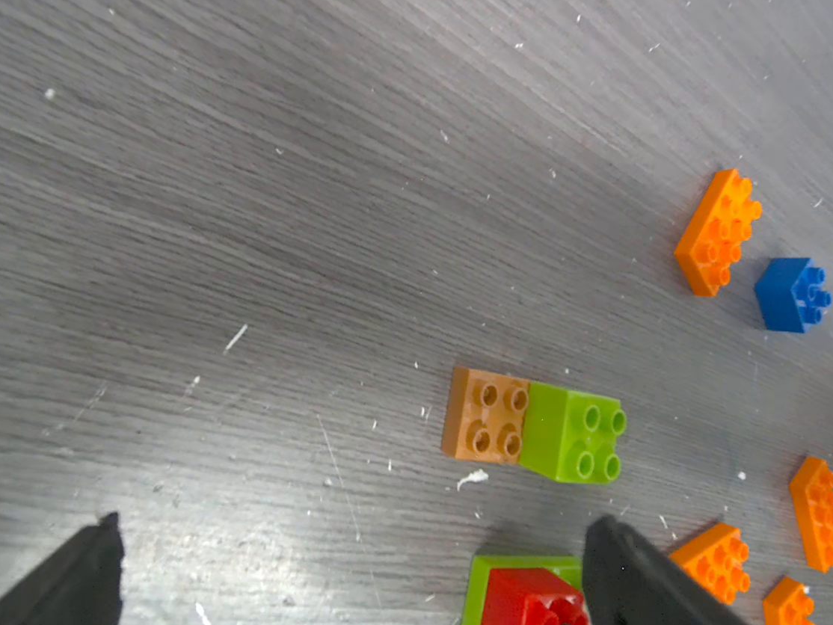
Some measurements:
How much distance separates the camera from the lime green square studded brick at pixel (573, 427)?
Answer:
That's 0.19 m.
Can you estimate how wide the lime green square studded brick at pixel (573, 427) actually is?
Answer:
About 0.04 m, judging by the image.
